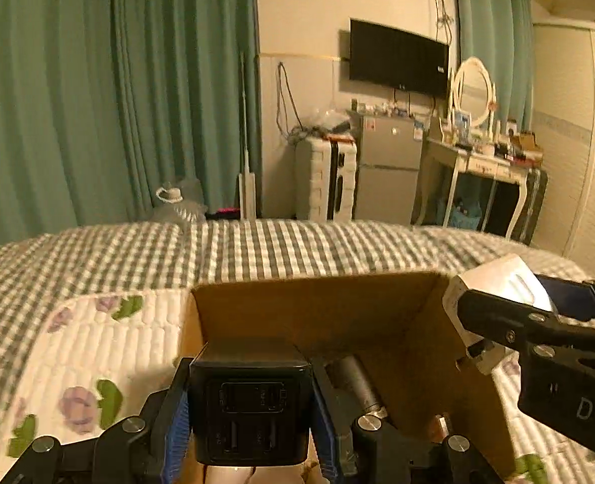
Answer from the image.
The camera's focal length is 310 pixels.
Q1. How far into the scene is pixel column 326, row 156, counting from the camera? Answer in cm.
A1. 162

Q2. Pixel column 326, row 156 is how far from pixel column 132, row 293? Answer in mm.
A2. 1434

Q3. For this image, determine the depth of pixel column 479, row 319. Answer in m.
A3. 0.11

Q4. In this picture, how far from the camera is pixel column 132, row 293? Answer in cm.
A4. 33

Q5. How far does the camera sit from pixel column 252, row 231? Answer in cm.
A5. 48

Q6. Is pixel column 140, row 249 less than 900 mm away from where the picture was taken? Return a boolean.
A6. True

